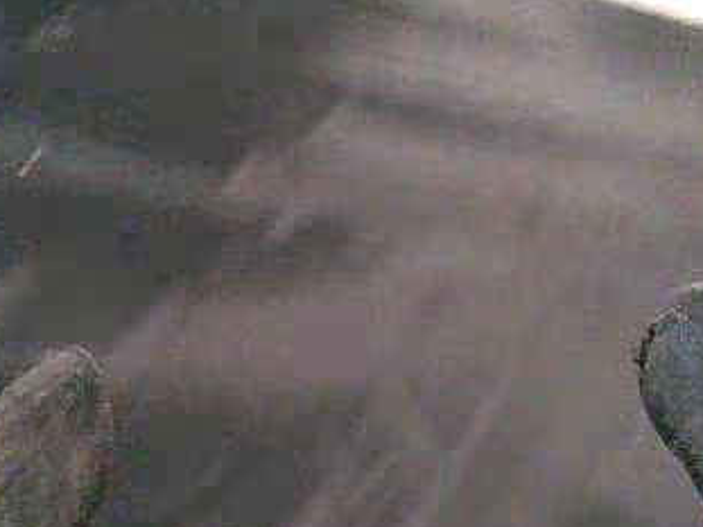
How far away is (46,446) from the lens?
83mm

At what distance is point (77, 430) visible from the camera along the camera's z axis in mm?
93

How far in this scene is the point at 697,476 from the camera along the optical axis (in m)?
0.098

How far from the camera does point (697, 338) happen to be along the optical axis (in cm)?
9.6

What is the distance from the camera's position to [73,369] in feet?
0.313

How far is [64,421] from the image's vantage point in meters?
0.089
